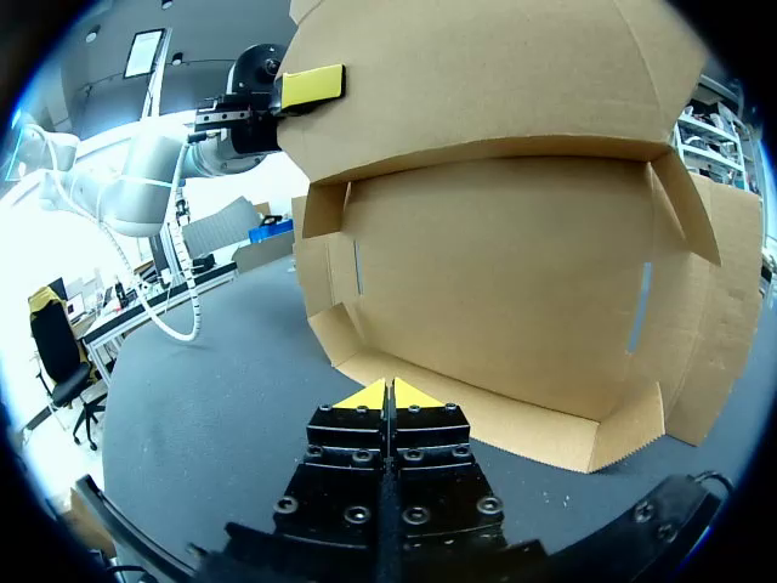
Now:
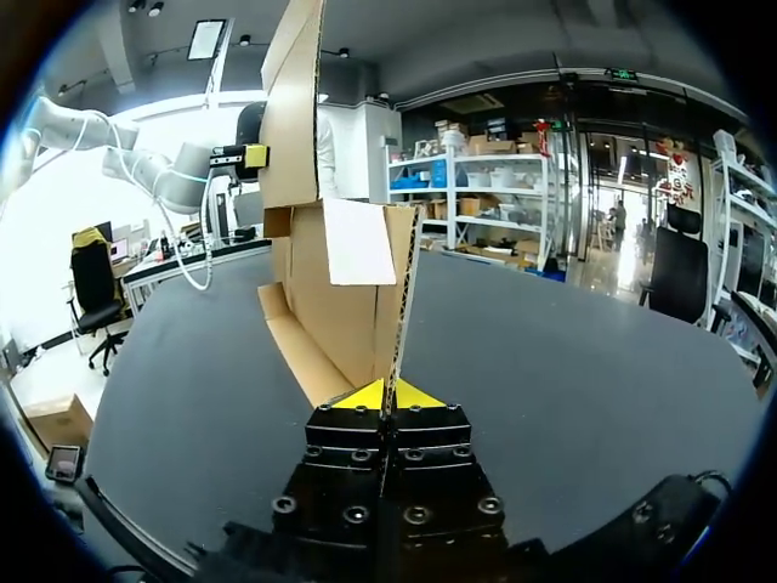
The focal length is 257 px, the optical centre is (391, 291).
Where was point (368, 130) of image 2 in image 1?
hidden
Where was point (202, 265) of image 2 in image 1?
[165, 306]
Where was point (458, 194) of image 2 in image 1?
hidden
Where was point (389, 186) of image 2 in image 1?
hidden
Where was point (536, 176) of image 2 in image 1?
hidden
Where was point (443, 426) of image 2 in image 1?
on the gripper
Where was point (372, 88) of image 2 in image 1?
hidden
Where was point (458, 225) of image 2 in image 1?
hidden
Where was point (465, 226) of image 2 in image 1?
hidden
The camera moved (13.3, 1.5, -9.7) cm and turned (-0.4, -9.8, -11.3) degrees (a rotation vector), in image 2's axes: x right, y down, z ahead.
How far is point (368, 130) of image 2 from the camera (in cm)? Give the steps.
Match in image 1: hidden, so can't triangulate
Depth by eye ≈ 332.8 cm
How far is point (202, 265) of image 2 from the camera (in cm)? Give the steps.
Match in image 1: (165, 306)
Lens distortion: too large to triangulate
Depth by eye ≈ 110.0 cm
